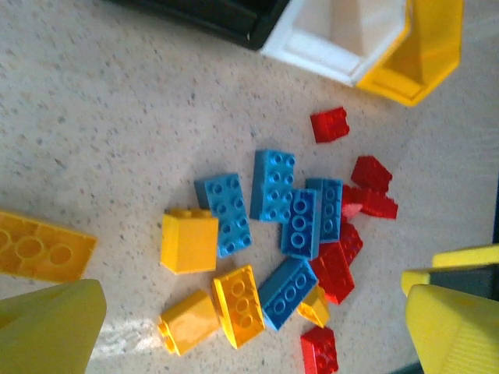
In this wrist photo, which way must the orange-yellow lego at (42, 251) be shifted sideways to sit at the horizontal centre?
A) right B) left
A
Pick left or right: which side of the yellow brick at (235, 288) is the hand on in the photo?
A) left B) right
B
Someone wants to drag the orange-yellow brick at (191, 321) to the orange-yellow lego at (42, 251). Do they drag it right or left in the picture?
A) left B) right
A
